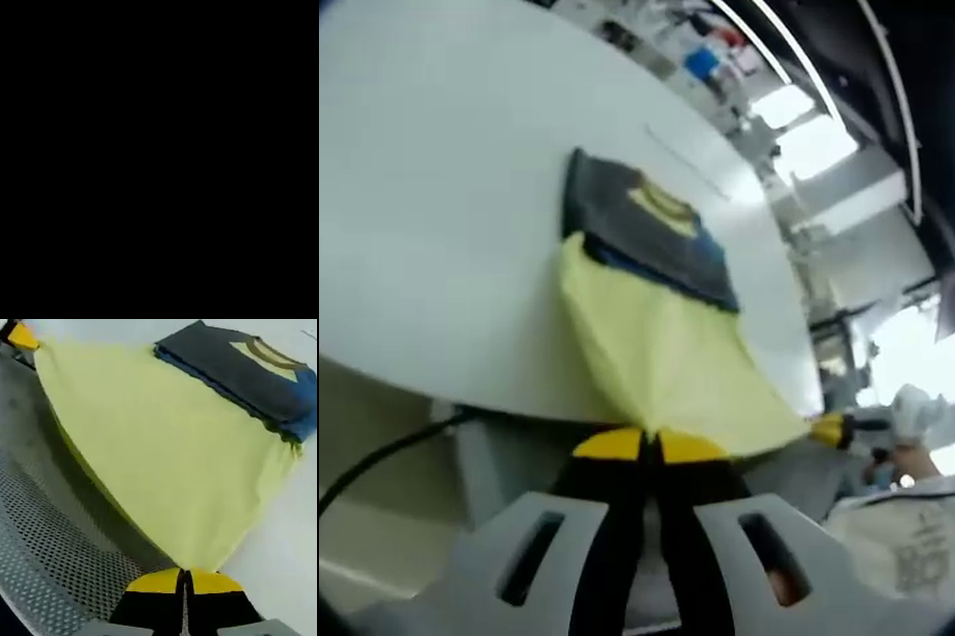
Query: what is distance of point (x=255, y=426) to the camera
Use cm.
Result: 25.8
Query: Is point (x=307, y=585) more distant from the camera than 11 centimetres?
Result: Yes.
Query: What's the 3D distance point (x=265, y=393) to point (x=182, y=399) in cm?
Result: 13.0
Query: I need to know which is nearer the camera, point (x=265, y=393) or point (x=234, y=571).
Result: point (x=234, y=571)
Query: In this picture, how far from the camera is point (x=293, y=330) in cm?
Result: 40.0
Query: camera to point (x=182, y=399) distance pls
Use cm.
Result: 27.9
